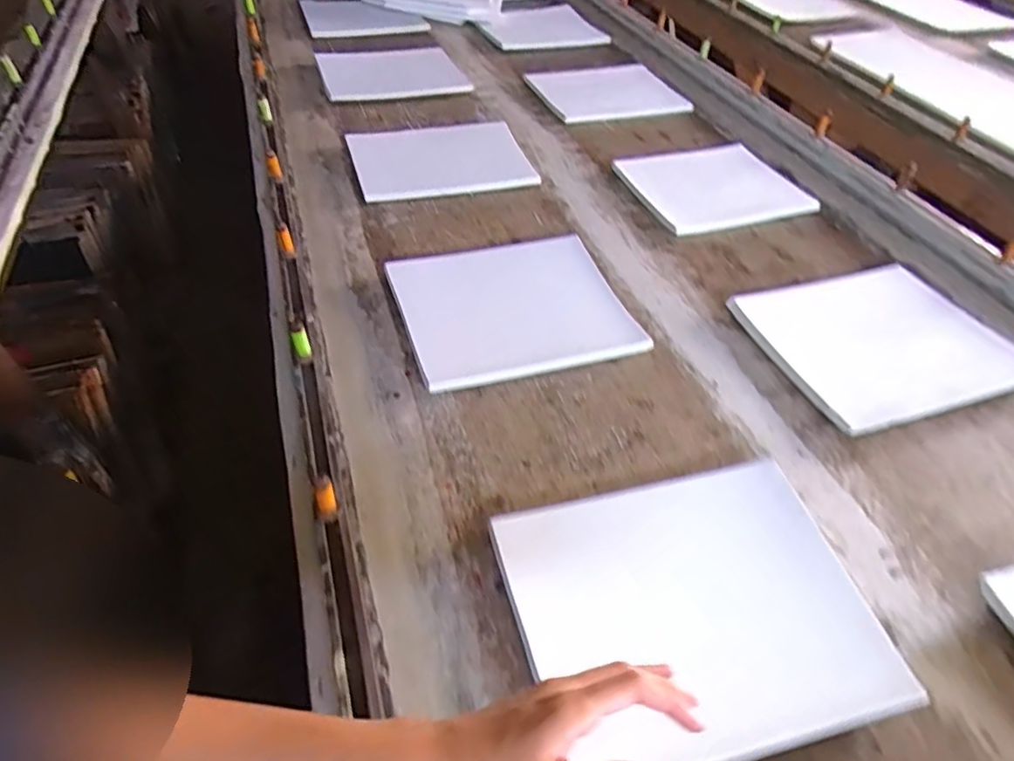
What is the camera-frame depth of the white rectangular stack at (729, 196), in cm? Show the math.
Edges: (613, 162), (820, 206)
Actual size across the view ≈ 33.8 cm
Size in the image = √((820 − 613)² + (206 − 162)²) = 212 px
Focal length ≈ 610 px
Distance from the camera = focal length × actual size / size in the image = 610 × 33.8 / 212 = 97.3 cm
